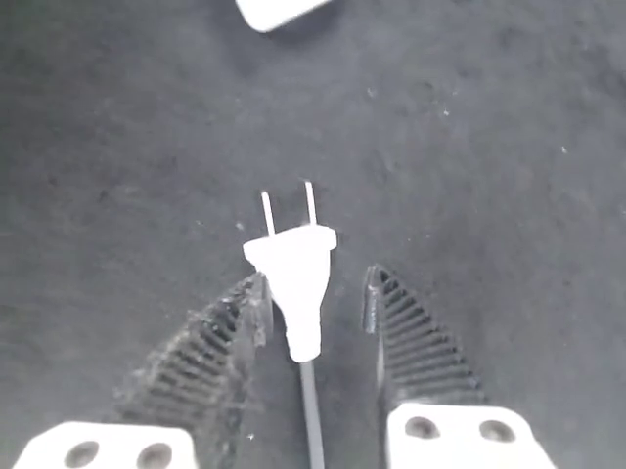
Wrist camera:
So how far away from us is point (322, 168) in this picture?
about 12.5 centimeters

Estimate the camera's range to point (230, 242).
about 12.3 centimeters

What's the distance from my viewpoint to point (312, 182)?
about 12.5 centimeters

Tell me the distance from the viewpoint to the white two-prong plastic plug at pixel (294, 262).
about 11.7 centimeters

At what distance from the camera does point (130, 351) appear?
about 12.3 centimeters

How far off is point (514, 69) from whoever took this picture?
about 13.2 centimeters

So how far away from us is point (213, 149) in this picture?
about 11.7 centimeters

